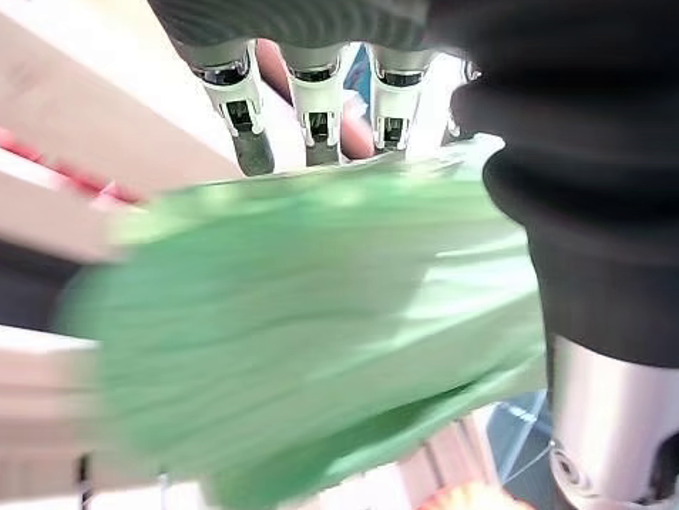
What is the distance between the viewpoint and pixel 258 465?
0.144 meters

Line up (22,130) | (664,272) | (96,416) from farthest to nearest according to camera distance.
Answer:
(22,130) → (96,416) → (664,272)

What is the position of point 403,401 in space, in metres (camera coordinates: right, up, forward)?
(0.021, -0.048, 0.143)

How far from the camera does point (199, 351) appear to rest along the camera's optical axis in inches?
5.47

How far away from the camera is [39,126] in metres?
0.281

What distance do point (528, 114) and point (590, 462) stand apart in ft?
0.192

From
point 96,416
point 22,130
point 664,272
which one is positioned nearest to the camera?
point 664,272

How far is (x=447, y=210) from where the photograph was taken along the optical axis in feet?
0.451

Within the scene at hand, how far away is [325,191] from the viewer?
0.138 m

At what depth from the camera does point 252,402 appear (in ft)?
0.458

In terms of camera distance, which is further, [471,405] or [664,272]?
[471,405]

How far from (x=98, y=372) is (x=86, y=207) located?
24.1cm

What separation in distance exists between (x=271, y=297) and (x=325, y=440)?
0.172 ft

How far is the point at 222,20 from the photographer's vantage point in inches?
3.56

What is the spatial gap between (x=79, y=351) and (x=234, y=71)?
0.086m

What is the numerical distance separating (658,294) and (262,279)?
103 millimetres

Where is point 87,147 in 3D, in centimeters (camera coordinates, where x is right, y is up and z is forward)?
(-16.2, 6.8, 30.2)

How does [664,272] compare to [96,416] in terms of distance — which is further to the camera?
[96,416]

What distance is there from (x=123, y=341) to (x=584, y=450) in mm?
121

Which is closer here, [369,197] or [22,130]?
[369,197]

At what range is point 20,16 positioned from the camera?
242mm

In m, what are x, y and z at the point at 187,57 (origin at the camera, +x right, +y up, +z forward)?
(-0.035, 0.046, 0.110)

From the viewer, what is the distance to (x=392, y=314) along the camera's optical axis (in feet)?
0.475
